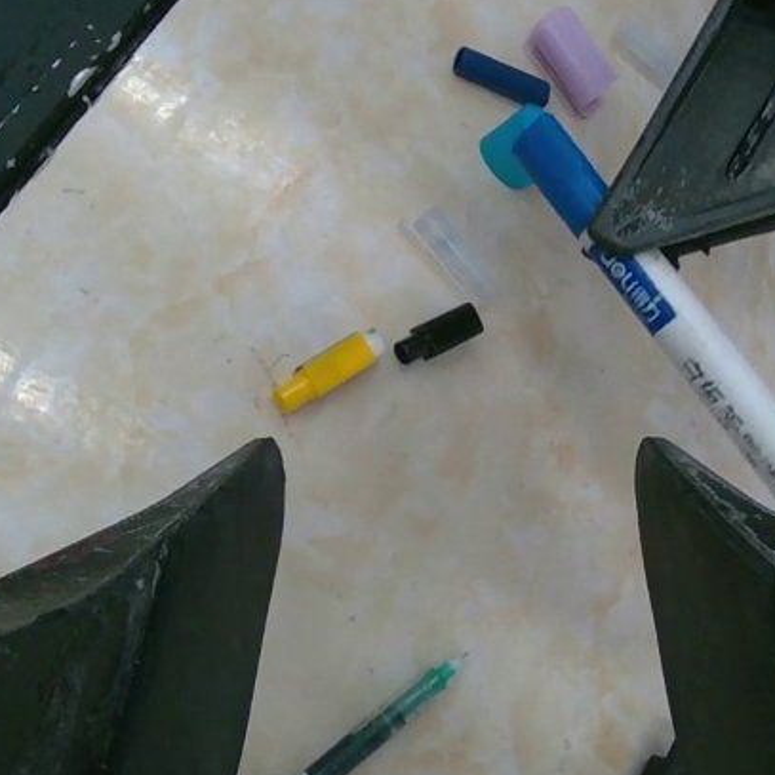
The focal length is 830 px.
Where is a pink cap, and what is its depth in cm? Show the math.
Pixel: (572, 58)
Edges: (545, 18), (601, 99)
Span in the image = √((601 − 545)² + (99 − 18)²) = 98 px
Real span ≈ 4.1 cm
Depth = focal length × real span ÷ span in the image = 830 × 4.1 ÷ 98 = 34.7 cm
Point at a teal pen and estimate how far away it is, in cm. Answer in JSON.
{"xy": [353, 749], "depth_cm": 25.8}
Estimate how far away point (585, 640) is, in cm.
31.8
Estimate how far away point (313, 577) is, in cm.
26.9
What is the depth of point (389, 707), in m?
0.27
